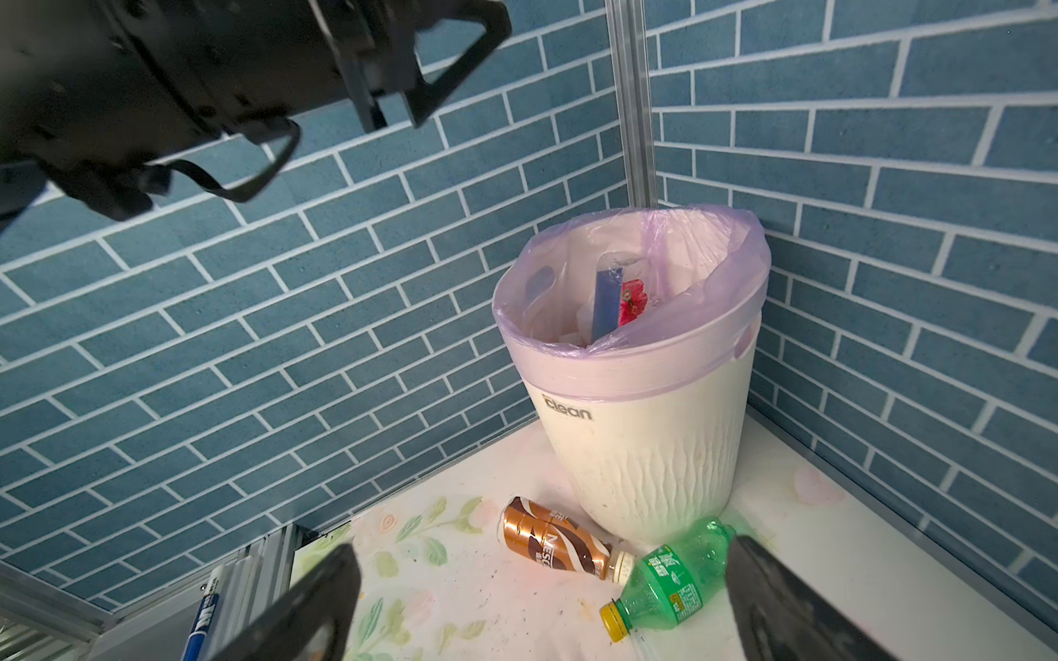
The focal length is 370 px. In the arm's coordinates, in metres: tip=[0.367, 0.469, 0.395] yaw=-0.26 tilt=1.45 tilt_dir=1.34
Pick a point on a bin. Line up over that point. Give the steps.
Bin: pixel (637, 397)
Going straight down, the gripper lands: below the image
Gap right in the image ~ 0.057 m
Gap up in the image ~ 0.178 m
Image right, in the arm's axes = (cos(yaw), sin(yaw)) = (cos(-0.26), sin(-0.26)) = (0.966, -0.257)
Image up, in the arm's axes = (-sin(yaw), cos(yaw)) = (0.257, 0.966)
Move = gap right * image right + gap up * image up = 0.057 * (0.966, -0.257) + 0.178 * (0.257, 0.966) = (0.101, 0.157) m
Goal = tip + move = (0.367, 0.469) + (0.101, 0.157) = (0.468, 0.626) m
Distance to move = sqrt(0.101**2 + 0.157**2) = 0.187 m
Lined up before the move (within 0.02 m)? 0.187 >= 0.02, so no
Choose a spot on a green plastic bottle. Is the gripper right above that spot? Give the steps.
Green plastic bottle: pixel (678, 576)
Going straight down, the gripper lands: below the image
Gap right in the image ~ 0.073 m
Gap up in the image ~ 0.138 m
Image right, in the arm's axes = (cos(yaw), sin(yaw)) = (cos(-0.26), sin(-0.26)) = (0.966, -0.257)
Image up, in the arm's axes = (-sin(yaw), cos(yaw)) = (0.257, 0.966)
Move = gap right * image right + gap up * image up = 0.073 * (0.966, -0.257) + 0.138 * (0.257, 0.966) = (0.106, 0.115) m
Goal = tip + move = (0.367, 0.469) + (0.106, 0.115) = (0.473, 0.584) m
Distance to move = sqrt(0.106**2 + 0.115**2) = 0.156 m
Lined up (within 0.02 m)? 0.156 >= 0.02, so no
